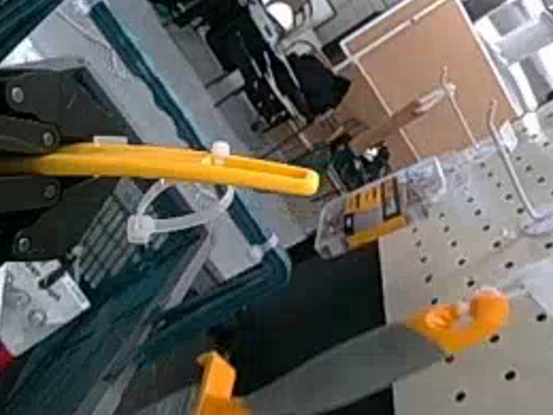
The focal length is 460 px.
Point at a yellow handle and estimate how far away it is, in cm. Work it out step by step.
Pixel: (434, 324)
Endpoints: (426, 335), (509, 306)
Size in the image = √((509 − 426)² + (335 − 306)²) = 88 px
True size ≈ 3.0 cm
Distance = focal length × true size / size in the image = 460 × 3.0 / 88 = 15.7 cm
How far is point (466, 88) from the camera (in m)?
3.40
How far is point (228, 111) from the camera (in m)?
3.60
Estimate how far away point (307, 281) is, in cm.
62.9
